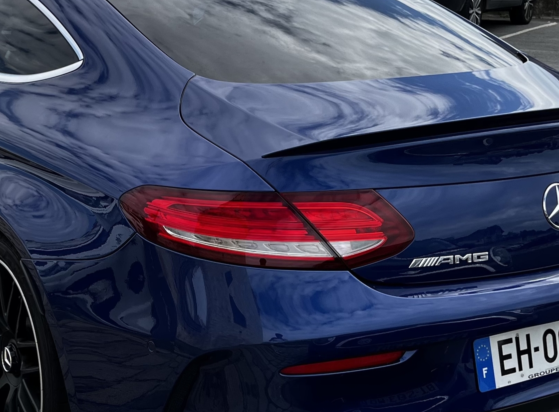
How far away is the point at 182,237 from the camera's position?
258 centimetres

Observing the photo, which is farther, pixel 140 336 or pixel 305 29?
pixel 305 29

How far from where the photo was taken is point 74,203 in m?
2.87

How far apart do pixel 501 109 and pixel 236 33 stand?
0.81m

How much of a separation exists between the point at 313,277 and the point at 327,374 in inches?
8.6

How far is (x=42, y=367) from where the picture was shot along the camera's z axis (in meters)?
3.01

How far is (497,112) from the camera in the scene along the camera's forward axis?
9.60 feet

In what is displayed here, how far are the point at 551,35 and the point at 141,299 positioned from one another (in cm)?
1466

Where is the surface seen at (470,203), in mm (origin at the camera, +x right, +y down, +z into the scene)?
(449, -5, 2683)

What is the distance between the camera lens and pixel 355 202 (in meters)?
2.57

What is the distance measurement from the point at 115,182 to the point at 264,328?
0.57 metres

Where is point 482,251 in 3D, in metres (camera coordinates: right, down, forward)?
(0.48, 0.11, 2.68)

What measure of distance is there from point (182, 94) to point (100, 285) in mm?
543

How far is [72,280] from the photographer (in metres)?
2.83

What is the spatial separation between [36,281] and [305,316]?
0.84 meters

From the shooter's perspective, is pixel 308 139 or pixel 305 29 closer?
pixel 308 139

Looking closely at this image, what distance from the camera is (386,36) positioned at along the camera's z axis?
11.5ft

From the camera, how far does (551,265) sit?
110 inches

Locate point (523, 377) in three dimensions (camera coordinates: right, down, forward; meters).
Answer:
(0.58, 0.41, 2.72)

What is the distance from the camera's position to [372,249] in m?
2.56

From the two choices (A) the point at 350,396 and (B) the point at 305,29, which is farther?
(B) the point at 305,29
